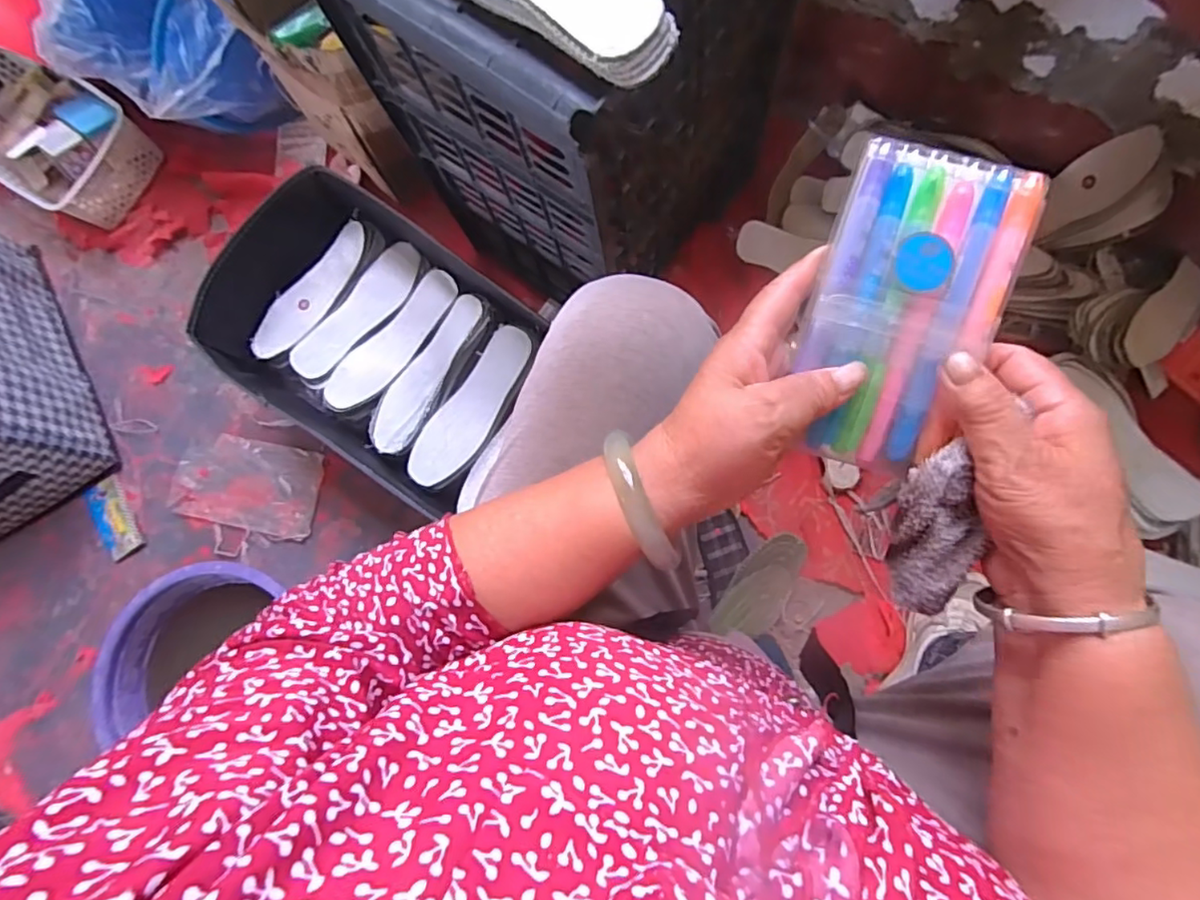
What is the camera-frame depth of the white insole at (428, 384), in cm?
75.4
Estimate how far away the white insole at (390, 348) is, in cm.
78.4
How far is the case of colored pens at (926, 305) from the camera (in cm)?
27.8
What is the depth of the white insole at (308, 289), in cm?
80.3
